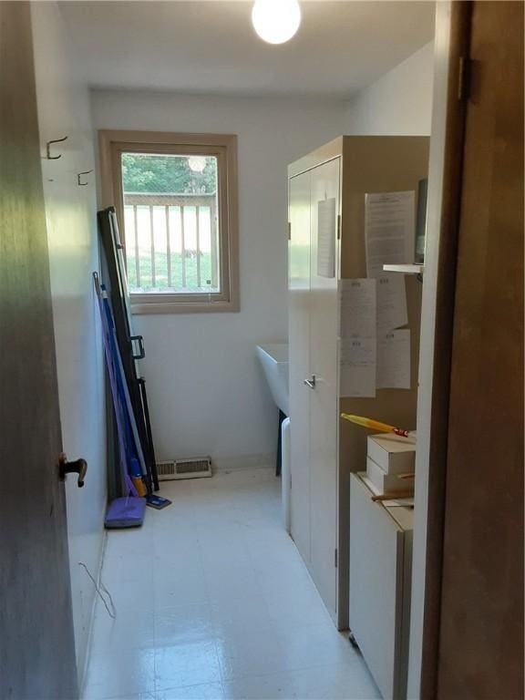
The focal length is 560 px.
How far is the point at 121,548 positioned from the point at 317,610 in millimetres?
1086

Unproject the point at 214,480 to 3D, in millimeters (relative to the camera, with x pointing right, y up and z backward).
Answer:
(-316, -864, -3670)

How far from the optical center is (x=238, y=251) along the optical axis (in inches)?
141

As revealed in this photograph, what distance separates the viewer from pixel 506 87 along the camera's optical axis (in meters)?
0.92

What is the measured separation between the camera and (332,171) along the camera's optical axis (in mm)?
2035

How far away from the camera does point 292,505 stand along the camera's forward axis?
288 cm

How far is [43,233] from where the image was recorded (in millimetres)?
1308

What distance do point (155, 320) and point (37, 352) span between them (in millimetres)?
2385

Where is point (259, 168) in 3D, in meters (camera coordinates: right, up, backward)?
(-0.02, 1.16, -3.53)

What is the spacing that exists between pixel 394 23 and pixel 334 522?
80.3 inches

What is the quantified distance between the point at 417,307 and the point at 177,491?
2.13 m

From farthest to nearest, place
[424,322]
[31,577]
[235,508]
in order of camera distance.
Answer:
[235,508]
[424,322]
[31,577]

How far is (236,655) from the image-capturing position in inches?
81.8

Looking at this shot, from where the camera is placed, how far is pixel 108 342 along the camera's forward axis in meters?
3.18

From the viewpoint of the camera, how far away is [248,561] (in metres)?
2.71

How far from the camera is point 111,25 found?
2.27 meters

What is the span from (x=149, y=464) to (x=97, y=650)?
1.41 m

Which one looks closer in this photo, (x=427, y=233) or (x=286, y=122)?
(x=427, y=233)

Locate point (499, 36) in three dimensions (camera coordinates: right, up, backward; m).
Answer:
(0.40, 0.53, -0.94)

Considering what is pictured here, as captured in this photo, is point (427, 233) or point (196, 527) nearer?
point (427, 233)

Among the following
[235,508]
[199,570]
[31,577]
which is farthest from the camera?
[235,508]

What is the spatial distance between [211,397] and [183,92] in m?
1.89
